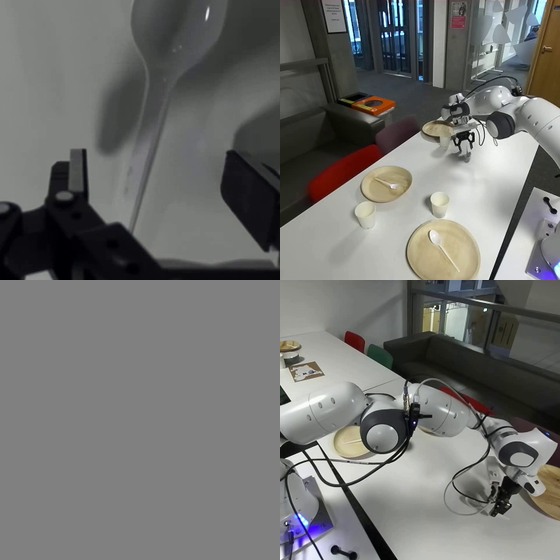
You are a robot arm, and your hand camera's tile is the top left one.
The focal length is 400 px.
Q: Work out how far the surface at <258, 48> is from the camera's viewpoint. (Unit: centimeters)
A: Somewhere near 16.6 cm.
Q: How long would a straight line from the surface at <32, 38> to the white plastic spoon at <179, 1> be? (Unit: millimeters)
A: About 66 mm, straight-line.
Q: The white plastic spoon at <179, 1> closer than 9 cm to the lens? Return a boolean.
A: false
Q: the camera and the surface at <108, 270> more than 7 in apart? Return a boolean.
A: false
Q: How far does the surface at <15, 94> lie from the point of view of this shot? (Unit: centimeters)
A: 17.8 cm, roughly.
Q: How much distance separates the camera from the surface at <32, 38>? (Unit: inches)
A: 6.8 in, roughly.
